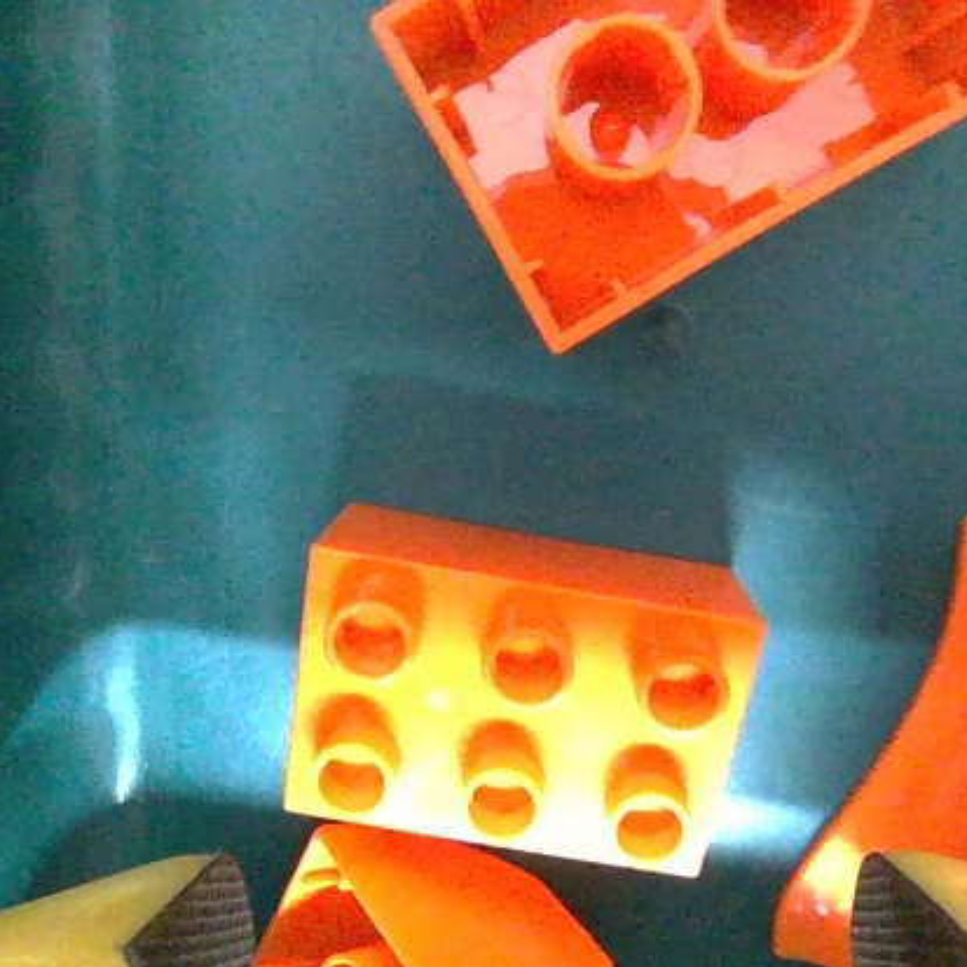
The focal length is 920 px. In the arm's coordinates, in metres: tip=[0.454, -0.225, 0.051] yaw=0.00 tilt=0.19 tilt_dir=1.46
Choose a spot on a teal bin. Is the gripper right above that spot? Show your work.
Teal bin: pixel (141, 291)
Where the gripper would land: (547, 852)
Offset right in the image ~ -0.045 m
Offset up in the image ~ 0.062 m
Image right, in the arm's axes = (cos(yaw), sin(yaw)) = (cos(0.00), sin(0.00)) = (1.000, 0.000)
Image up, in the arm's axes = (-sin(yaw), cos(yaw)) = (0.000, 1.000)
Move = offset right * image right + offset up * image up = -0.045 * (1.000, 0.000) + 0.062 * (0.000, 1.000) = (-0.045, 0.062) m
New position = tip + move = (0.454, -0.225) + (-0.045, 0.062) = (0.409, -0.163) m
Length of the move = sqrt((-0.045)**2 + 0.062**2) = 0.077 m
Lined up (within 0.02 m)? 0.077 >= 0.02, so no
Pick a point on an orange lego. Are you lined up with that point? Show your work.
Orange lego: pixel (527, 691)
Where the gripper would land: (547, 852)
Offset right in the image ~ -0.002 m
Offset up in the image ~ 0.020 m
Image right, in the arm's axes = (cos(yaw), sin(yaw)) = (cos(0.00), sin(0.00)) = (1.000, 0.000)
Image up, in the arm's axes = (-sin(yaw), cos(yaw)) = (0.000, 1.000)
Move = offset right * image right + offset up * image up = -0.002 * (1.000, 0.000) + 0.020 * (0.000, 1.000) = (-0.002, 0.020) m
New position = tip + move = (0.454, -0.225) + (-0.002, 0.020) = (0.452, -0.205) m
Length of the move = sqrt((-0.002)**2 + 0.020**2) = 0.02010 m
Lined up (within 0.02 m)? 0.02010 >= 0.02, so no
